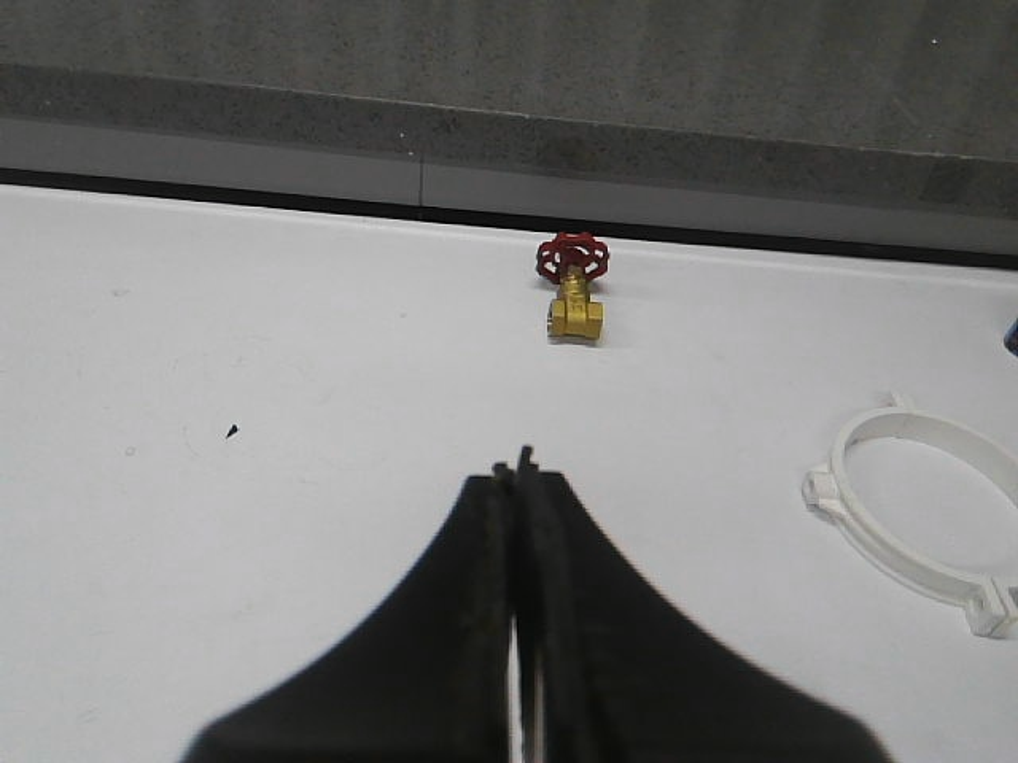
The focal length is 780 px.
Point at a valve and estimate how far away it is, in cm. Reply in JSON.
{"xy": [575, 258], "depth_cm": 54.4}
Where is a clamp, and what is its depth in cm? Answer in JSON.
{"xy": [988, 596], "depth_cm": 38.3}
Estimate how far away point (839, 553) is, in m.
0.415
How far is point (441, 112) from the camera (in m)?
0.548
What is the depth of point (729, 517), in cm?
42.6
